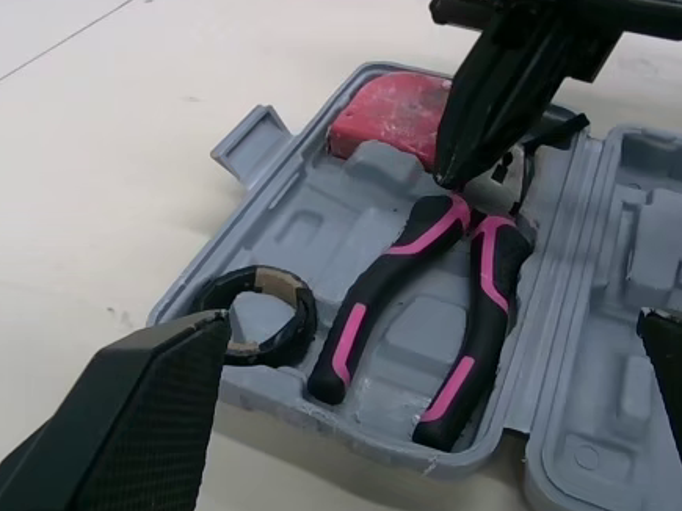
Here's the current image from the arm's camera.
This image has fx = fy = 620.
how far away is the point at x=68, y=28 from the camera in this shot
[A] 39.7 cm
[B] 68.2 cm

A

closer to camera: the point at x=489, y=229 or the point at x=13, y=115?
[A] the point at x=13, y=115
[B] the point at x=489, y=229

B

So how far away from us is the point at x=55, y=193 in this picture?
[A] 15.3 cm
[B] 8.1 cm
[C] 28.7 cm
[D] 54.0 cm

C

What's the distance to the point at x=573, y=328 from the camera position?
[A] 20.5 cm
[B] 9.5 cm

A

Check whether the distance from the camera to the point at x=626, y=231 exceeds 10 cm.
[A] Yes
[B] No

A

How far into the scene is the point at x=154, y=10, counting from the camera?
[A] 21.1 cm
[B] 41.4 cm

B

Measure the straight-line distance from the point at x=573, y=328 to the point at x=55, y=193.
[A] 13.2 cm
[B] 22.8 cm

B

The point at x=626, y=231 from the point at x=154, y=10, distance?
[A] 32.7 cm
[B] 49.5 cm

A

